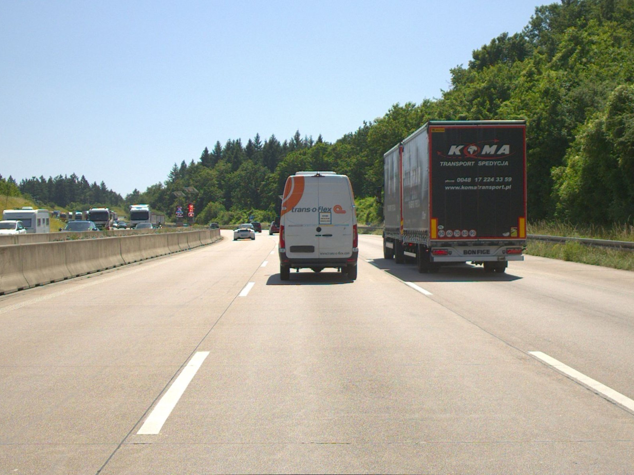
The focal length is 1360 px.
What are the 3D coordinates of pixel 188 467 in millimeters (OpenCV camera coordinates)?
(-802, 1421, 8451)

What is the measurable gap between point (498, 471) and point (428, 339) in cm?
922

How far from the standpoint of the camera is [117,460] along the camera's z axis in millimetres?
8692

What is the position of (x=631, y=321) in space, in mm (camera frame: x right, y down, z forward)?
(4698, 1252, 20308)

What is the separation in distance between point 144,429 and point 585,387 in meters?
4.43

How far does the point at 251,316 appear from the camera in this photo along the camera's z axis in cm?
2159

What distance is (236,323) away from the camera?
20.1m

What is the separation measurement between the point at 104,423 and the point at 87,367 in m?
3.90

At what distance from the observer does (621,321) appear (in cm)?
2047

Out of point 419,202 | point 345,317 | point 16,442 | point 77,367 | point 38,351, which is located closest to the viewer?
point 16,442

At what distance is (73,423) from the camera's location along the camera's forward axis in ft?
34.1

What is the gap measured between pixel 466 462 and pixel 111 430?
9.06 ft

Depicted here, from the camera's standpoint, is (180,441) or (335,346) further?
(335,346)

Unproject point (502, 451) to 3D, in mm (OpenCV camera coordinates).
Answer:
(1229, 1411, 9015)

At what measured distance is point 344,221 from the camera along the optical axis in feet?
103

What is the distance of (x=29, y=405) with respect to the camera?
11.3 metres

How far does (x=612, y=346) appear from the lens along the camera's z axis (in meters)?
16.4

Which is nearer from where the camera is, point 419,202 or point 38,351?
point 38,351

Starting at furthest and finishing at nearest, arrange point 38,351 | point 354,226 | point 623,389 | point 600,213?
point 600,213, point 354,226, point 38,351, point 623,389

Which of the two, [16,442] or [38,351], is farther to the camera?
[38,351]

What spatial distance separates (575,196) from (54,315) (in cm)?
4817

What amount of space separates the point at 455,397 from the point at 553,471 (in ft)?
11.5

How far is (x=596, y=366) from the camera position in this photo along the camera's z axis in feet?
46.8
